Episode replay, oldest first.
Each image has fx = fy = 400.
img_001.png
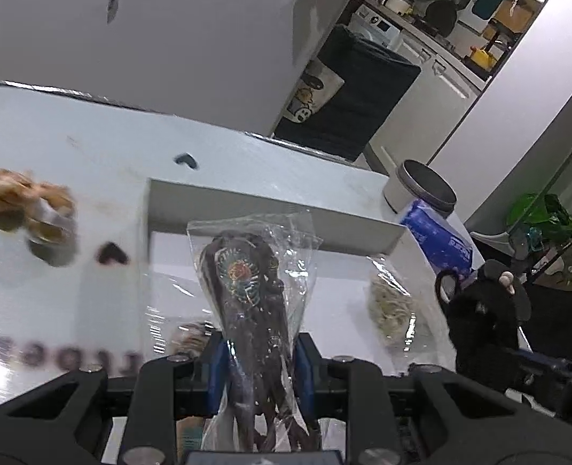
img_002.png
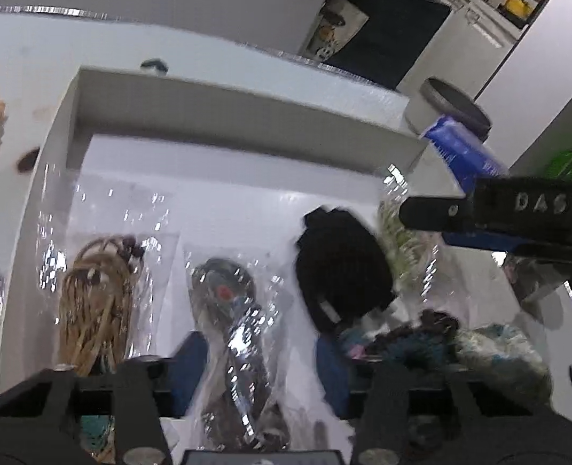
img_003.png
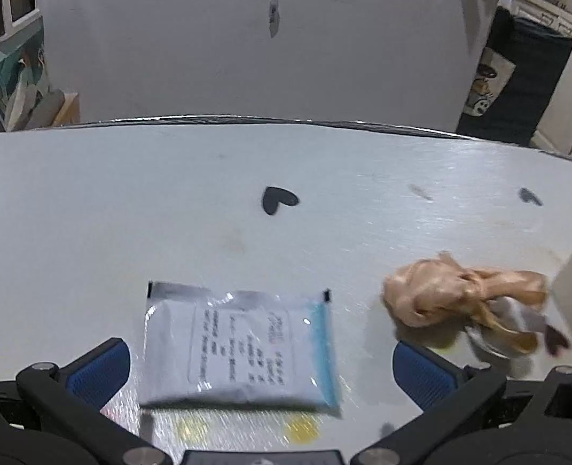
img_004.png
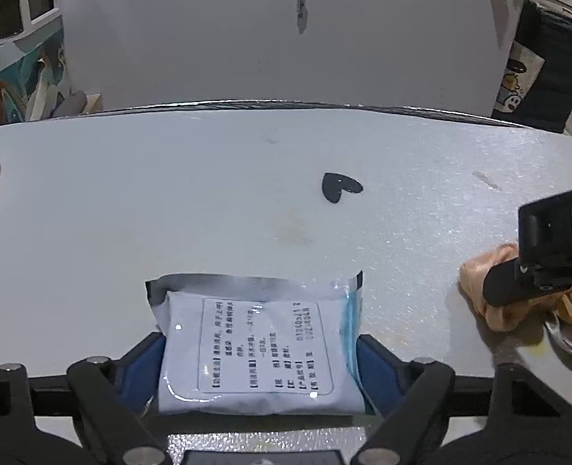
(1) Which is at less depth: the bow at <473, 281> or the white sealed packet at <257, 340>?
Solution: the white sealed packet
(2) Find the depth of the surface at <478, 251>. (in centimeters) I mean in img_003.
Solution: 28.0 centimetres
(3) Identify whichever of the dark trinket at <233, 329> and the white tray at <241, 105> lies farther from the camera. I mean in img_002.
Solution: the white tray
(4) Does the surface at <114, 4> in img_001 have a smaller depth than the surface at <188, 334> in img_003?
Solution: nope
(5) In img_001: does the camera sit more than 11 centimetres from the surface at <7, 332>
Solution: yep
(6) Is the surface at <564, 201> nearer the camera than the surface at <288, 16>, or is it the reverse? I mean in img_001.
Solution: the surface at <288, 16>
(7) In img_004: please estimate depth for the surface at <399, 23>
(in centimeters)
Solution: 84.3 centimetres
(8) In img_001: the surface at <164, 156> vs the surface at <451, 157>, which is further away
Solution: the surface at <451, 157>
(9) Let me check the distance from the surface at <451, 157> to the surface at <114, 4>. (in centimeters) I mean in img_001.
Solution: 169.5 centimetres
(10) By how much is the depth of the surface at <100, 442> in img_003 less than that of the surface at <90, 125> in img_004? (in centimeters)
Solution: 23.8 centimetres
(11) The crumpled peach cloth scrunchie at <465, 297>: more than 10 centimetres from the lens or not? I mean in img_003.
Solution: yep
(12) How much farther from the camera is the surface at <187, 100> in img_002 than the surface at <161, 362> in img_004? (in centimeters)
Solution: 15.1 centimetres
